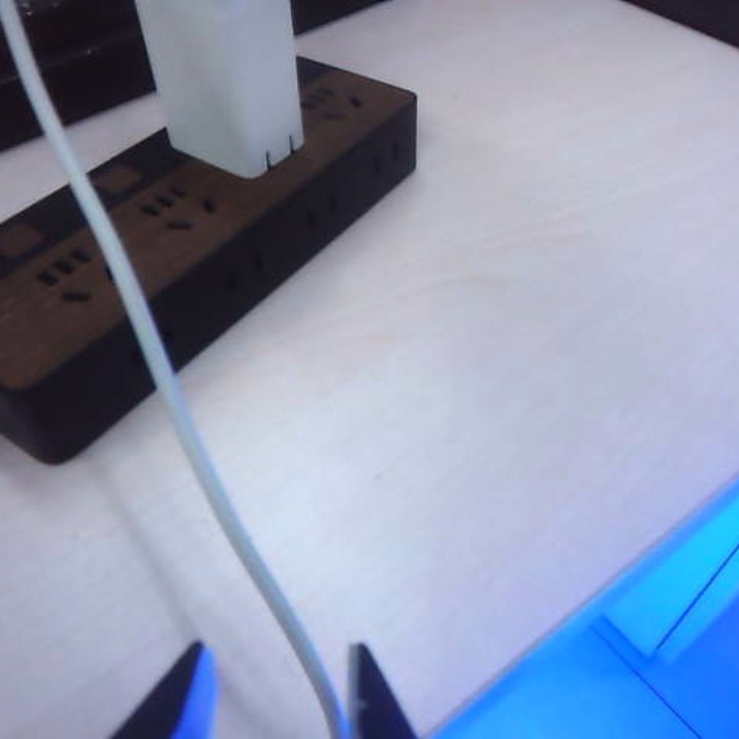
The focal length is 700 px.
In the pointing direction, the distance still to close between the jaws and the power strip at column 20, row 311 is 11.5 cm.
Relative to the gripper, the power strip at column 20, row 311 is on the left.
